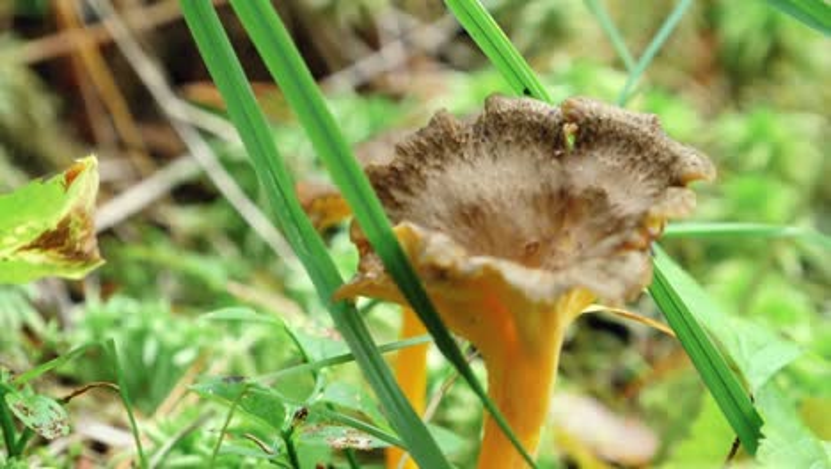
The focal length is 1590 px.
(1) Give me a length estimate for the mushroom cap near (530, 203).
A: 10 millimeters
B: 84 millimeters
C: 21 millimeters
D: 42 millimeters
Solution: D
